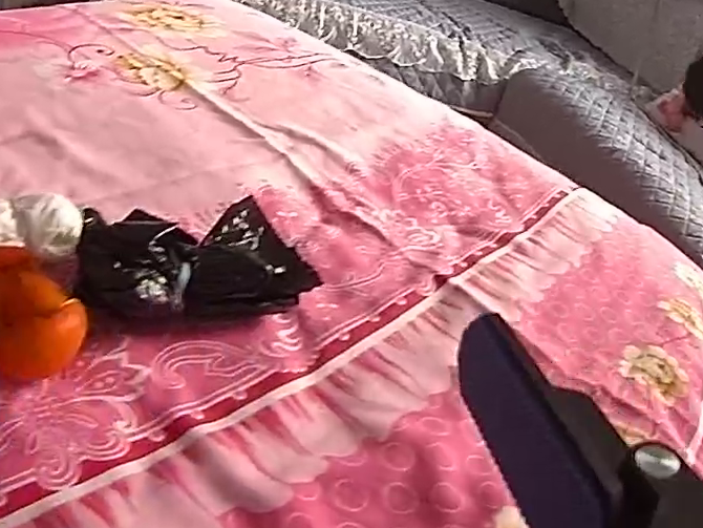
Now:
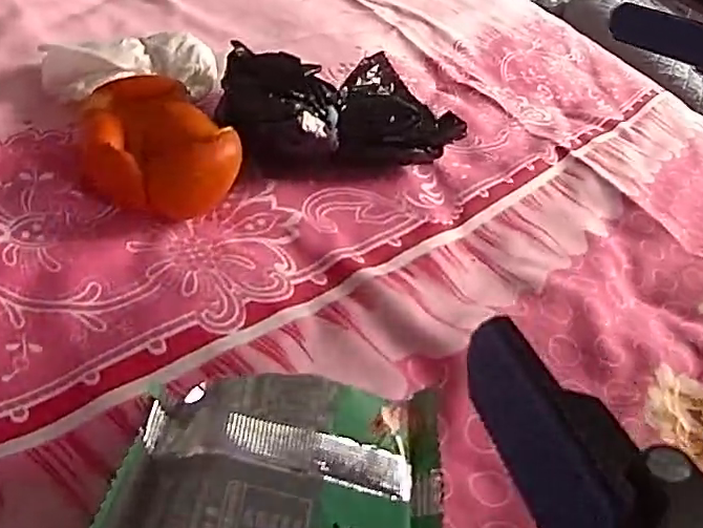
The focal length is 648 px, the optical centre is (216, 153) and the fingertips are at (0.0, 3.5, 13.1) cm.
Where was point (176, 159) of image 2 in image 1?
[22, 331]
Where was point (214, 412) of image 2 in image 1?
out of view
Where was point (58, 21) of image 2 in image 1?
out of view
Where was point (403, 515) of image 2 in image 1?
out of view
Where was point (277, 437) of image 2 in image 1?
out of view
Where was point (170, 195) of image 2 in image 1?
[17, 363]
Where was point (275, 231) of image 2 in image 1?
[121, 388]
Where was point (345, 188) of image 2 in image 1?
[198, 341]
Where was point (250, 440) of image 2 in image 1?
out of view
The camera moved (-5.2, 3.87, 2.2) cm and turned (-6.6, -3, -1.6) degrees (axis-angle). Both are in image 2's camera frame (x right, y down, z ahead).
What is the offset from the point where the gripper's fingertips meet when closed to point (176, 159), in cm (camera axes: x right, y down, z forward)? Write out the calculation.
Match in image 1: (22, 331)
Lens distortion: too large to triangulate
Depth by eye ≈ 23.1 cm
Right of the camera = (x − centre x) × depth / focal length = (176 − 216) × 23.1 / 648 = -1.4 cm
Down from the camera = (y − centre y) × depth / focal length = (159 − 153) × 23.1 / 648 = 0.2 cm
From the fingertips = (right, down, depth) − fingertips = (-1.4, 0.2, 23.1) − (0.0, 3.5, 13.1) = (-1.4, -3.3, 10.0) cm
Between the fingers? no
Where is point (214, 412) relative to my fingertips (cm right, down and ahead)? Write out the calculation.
Match in image 1: out of view, so can't triangulate
Depth by eye ≈ 14.3 cm
Right of the camera ≈ 0.0 cm
Down from the camera ≈ 6.0 cm
From the fingertips = (right, down, depth) − fingertips = (0.0, 6.0, 14.3) − (0.0, 3.5, 13.1) = (0.0, 2.5, 1.2) cm
Between the fingers? no
